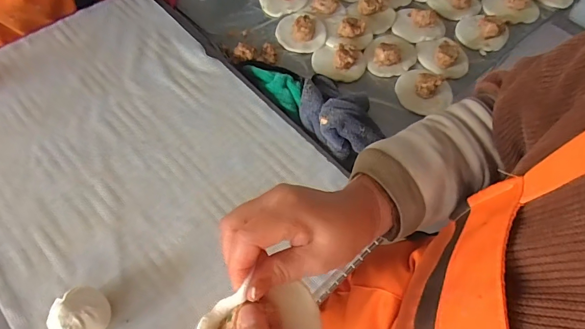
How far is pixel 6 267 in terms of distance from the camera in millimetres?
421

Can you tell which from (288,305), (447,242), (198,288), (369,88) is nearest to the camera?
(288,305)

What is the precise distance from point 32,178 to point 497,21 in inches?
29.97

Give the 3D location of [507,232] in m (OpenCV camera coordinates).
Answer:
(0.117, 0.037, 0.203)

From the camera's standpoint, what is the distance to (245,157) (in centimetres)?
50.1

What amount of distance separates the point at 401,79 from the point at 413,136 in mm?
333

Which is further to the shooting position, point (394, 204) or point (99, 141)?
point (99, 141)

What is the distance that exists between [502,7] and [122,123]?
69.4cm

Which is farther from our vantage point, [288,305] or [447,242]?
[447,242]

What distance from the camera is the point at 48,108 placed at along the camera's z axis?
1.739 ft

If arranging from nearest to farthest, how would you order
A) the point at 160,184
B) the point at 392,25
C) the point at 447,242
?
the point at 447,242 < the point at 160,184 < the point at 392,25

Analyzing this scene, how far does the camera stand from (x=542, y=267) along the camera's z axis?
186mm

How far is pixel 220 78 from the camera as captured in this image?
55.9 centimetres

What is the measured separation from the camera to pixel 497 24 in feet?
2.11

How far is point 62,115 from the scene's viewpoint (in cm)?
52.7

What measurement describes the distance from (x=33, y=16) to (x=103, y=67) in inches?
6.73

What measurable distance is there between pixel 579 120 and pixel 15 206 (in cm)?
56.6

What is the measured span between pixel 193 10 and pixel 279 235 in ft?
1.81

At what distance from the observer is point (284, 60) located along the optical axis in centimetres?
63.7

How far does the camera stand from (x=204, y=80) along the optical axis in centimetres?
55.8

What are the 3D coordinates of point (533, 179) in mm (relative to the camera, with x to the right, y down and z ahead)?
(141, 9, 218)

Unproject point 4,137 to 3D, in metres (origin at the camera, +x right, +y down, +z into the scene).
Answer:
(-0.393, -0.037, 0.506)

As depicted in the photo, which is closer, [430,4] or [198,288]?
[198,288]
